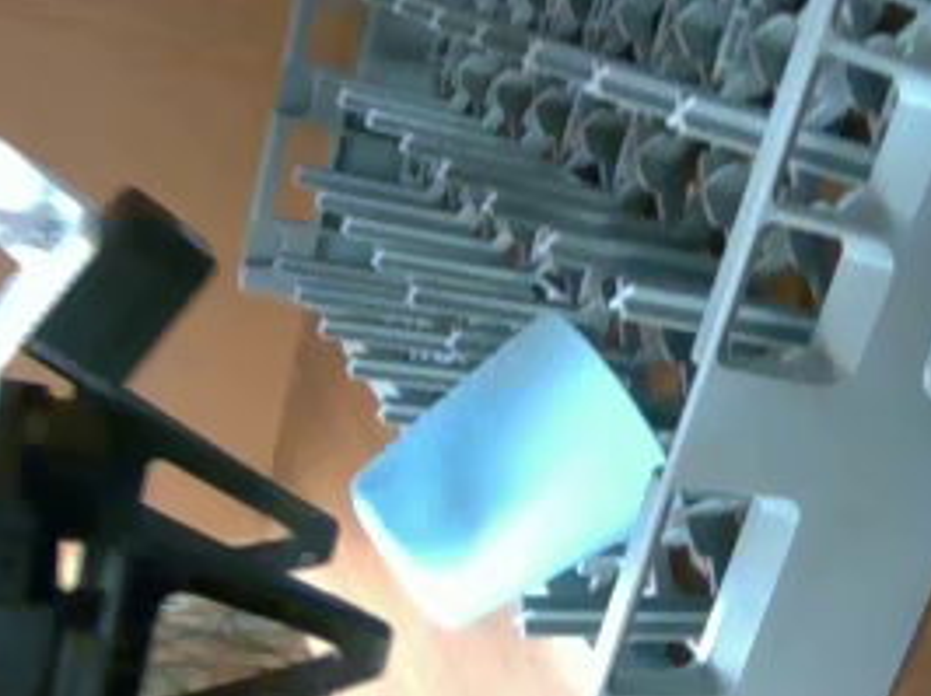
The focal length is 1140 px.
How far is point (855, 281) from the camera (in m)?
0.288
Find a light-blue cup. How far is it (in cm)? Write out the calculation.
Pixel: (505, 491)
Edge pixels: (395, 576), (625, 393)
Apparent size = sqrt((625 - 395)**2 + (576 - 393)**2) = 294 px
Physical size ~ 9.3 cm
Distance from the camera = focal length * physical size / apparent size = 1140 * 9.3 / 294 = 36.1 cm
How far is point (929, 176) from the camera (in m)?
0.275
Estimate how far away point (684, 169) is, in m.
0.462
